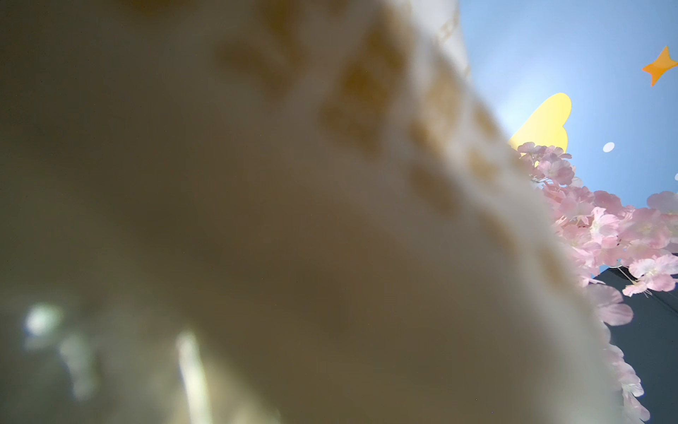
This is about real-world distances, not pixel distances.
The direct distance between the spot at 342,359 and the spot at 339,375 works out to 0.003 meters.
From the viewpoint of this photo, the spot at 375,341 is 0.071 meters away.
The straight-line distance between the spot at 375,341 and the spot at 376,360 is 0.005 meters.
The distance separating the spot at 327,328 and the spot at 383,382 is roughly 0.022 meters.
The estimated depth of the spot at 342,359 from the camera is 0.066 meters.
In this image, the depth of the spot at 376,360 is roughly 0.069 meters.
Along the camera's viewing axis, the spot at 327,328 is 0.067 meters out.
